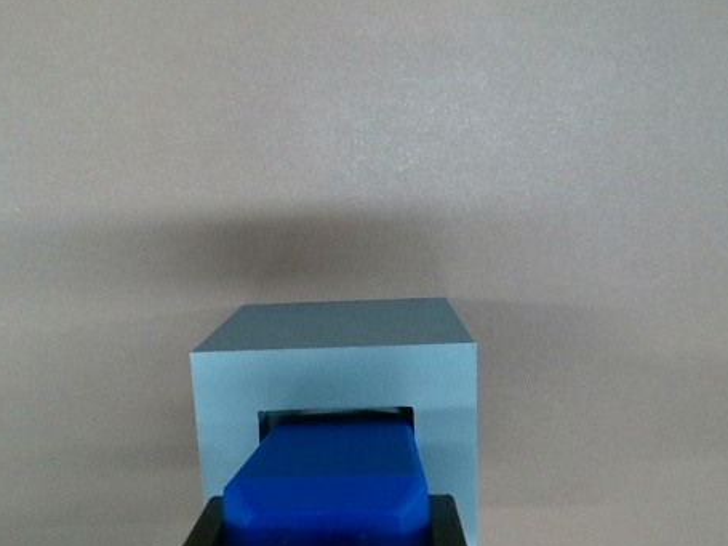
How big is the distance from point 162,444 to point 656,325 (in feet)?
0.756

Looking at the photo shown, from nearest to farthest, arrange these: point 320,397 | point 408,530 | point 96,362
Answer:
point 408,530 → point 320,397 → point 96,362

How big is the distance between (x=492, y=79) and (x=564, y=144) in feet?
0.134

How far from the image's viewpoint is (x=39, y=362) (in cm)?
27.7

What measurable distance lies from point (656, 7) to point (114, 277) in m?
0.255

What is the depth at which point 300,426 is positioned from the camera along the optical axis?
0.187 m

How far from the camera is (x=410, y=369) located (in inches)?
7.68

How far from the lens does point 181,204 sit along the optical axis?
0.266m

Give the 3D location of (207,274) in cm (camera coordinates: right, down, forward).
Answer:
(-6.8, 0.1, 27.0)

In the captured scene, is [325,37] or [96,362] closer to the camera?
[325,37]

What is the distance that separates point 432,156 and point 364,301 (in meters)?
0.069

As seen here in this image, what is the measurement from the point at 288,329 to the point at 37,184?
13.3cm

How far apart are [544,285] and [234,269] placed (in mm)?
136

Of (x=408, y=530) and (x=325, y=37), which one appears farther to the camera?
(x=325, y=37)

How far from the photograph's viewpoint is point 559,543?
0.938ft

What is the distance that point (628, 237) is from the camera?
10.47 inches

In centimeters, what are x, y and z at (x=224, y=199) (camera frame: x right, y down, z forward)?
(-5.9, -3.1, 26.5)

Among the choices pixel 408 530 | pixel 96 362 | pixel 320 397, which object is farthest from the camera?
pixel 96 362

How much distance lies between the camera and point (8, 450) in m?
0.282

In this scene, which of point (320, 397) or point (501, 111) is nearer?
point (320, 397)

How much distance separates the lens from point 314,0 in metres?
0.254

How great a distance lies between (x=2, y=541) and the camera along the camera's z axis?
0.289 metres

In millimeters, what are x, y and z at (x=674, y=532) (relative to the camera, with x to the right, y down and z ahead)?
(148, 124, 285)
